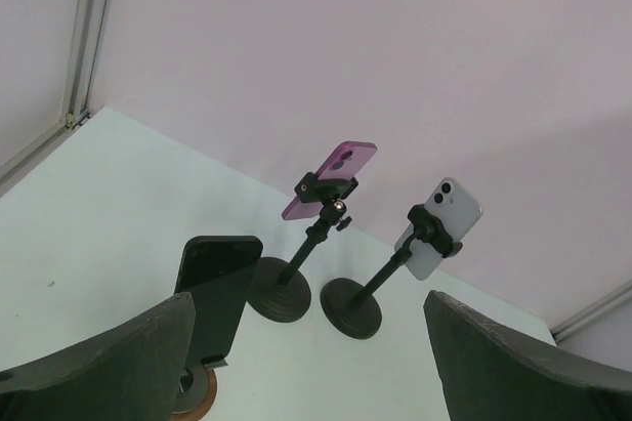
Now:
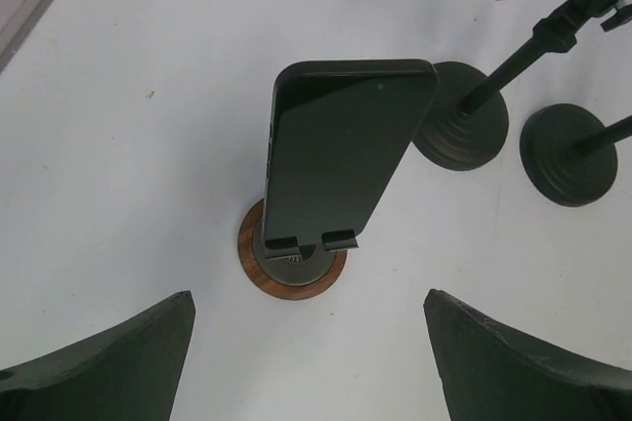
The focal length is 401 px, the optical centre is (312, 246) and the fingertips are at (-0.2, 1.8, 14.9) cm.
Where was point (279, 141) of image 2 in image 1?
[183, 279]
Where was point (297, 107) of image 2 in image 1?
[195, 259]
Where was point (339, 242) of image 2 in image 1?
[213, 363]
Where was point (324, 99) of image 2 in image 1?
[208, 254]
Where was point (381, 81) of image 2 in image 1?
[236, 244]
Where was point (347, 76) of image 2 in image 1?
[220, 241]
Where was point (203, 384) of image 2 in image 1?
out of view
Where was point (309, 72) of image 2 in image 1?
[202, 240]
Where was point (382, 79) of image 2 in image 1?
[236, 243]
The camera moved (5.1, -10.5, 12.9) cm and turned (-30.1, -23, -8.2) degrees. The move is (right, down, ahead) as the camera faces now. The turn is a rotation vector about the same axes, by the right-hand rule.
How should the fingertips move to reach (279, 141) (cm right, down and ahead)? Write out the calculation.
Same point in image 1: (183, 279)
Lens distortion: small
Without the rotation = (183, 279) rotated by (30.1, 23, 8.2) degrees = (360, 48)
Parallax in y = 48 - 141 = -93 px
Pixels from centre = 48 - 246 = -198 px
Depth = (focal length × move down - pixels from centre × move ahead) / parallax = (401 × (-10.5) - (-198) × 12.9) / (-93) = (-4210.5 - (-2554.2)) / (-93) = -1656.3 / (-93) = 17.8 cm
Right of the camera = (x - centre x) × depth / focal length = (279 - 312) × 17.8 / 401 = -1.5 cm
Down from the camera = (y - centre y) × depth / focal length = (141 - 246) × 17.8 / 401 = -4.7 cm
Offset = (right, down, depth) - fingertips = (-1.5, -4.7, 17.8) - (-0.2, 1.8, 14.9) = (-1.3, -6.5, 2.9) cm
Is that point where the fingertips would close? no
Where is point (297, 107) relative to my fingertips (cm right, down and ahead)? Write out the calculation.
Same point in image 1: (195, 259)
Lens distortion: small
Without the rotation = (195, 259) rotated by (30.1, 23, 8.2) degrees = (374, 25)
Parallax in y = 25 - 107 = -82 px
Pixels from centre = 25 - 246 = -221 px
Depth = (focal length × move down - pixels from centre × move ahead) / parallax = (401 × (-10.5) - (-221) × 12.9) / (-82) = (-4210.5 - (-2850.9)) / (-82) = -1359.6 / (-82) = 16.6 cm
Right of the camera = (x - centre x) × depth / focal length = (297 - 312) × 16.6 / 401 = -0.6 cm
Down from the camera = (y - centre y) × depth / focal length = (107 - 246) × 16.6 / 401 = -5.8 cm
Offset = (right, down, depth) - fingertips = (-0.6, -5.8, 16.6) - (-0.2, 1.8, 14.9) = (-0.4, -7.6, 1.7) cm
Is that point where the fingertips would close? no
